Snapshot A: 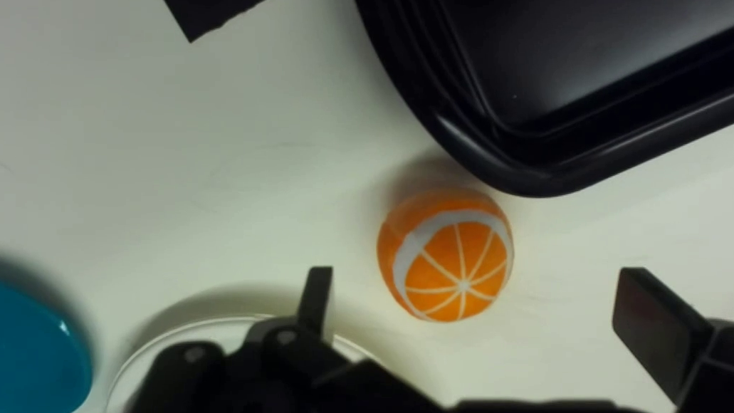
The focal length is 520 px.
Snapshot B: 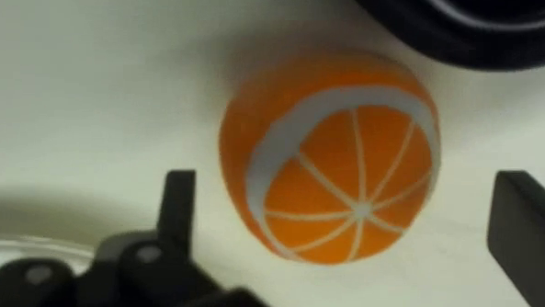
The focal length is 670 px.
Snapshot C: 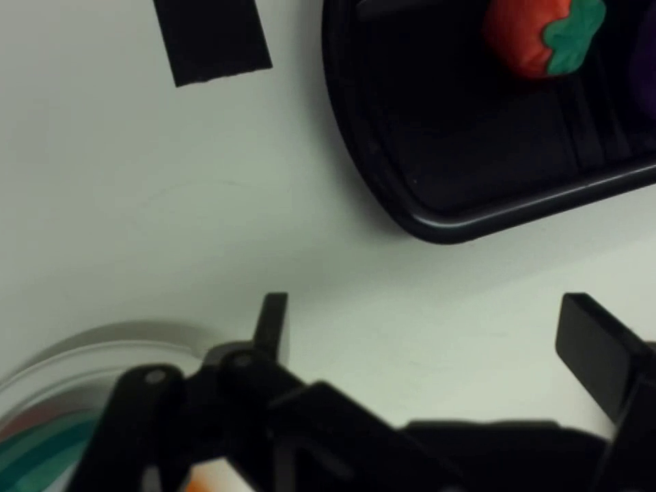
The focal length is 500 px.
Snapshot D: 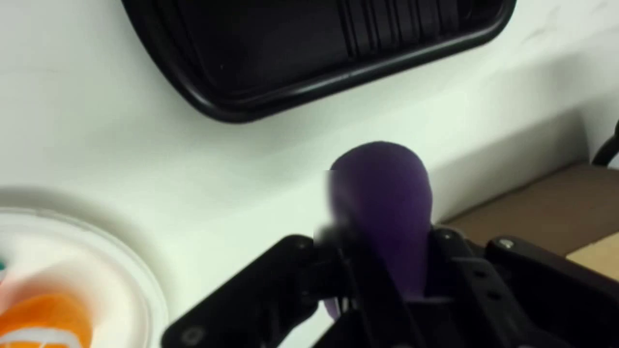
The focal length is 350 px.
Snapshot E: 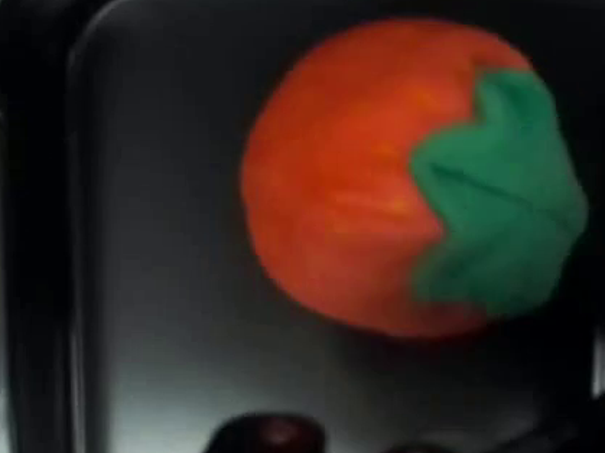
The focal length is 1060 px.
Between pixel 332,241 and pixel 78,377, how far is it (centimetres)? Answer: Approximately 8.1 cm.
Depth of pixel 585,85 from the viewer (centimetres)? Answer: Approximately 19.1 cm.
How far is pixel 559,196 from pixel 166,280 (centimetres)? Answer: Approximately 8.4 cm.
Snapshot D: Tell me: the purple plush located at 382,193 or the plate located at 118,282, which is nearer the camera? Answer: The purple plush.
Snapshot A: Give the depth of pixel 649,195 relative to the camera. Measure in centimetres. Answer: Approximately 22.4 cm.
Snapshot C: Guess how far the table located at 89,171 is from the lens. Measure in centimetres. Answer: Approximately 24.3 cm.
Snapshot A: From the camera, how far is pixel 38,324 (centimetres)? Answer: Approximately 26.2 cm.
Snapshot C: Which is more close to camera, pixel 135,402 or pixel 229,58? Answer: Pixel 135,402.
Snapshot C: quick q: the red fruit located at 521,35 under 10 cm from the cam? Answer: No.
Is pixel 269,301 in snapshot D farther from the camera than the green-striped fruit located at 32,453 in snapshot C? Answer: No.
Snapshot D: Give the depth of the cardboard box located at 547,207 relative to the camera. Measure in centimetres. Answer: Approximately 28.5 cm.
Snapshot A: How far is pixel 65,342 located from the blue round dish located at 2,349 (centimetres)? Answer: Approximately 3.7 cm.
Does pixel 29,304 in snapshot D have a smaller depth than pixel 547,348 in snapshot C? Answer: Yes.
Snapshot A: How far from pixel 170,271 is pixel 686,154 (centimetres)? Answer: Approximately 23.7 cm.
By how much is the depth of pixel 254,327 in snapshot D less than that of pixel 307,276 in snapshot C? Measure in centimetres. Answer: 16.9 cm.
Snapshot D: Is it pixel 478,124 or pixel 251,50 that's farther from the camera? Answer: Pixel 478,124.
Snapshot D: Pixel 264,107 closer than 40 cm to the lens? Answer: Yes.
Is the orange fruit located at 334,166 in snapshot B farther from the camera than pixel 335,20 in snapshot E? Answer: No.
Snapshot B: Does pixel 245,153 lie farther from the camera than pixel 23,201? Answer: No.
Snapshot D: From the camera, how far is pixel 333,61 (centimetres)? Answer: Approximately 25.2 cm.
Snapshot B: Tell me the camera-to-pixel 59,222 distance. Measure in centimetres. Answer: Approximately 21.1 cm.
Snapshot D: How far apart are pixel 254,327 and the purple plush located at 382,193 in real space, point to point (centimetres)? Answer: Approximately 6.2 cm.
